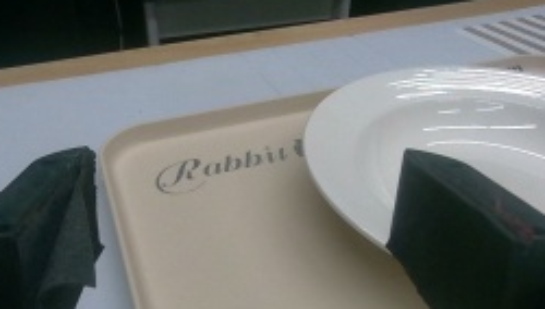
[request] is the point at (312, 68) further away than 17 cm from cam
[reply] Yep.
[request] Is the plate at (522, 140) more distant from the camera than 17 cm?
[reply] Yep.
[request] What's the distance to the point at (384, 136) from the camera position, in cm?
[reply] 29.5 cm.
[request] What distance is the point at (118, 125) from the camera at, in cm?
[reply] 34.0 cm.
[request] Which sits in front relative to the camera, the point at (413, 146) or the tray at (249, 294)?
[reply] The tray at (249, 294).
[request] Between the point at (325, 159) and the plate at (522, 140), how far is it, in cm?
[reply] 15.6 cm.
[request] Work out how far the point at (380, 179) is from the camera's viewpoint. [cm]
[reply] 27.2 cm.
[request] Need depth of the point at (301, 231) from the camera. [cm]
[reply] 24.8 cm.
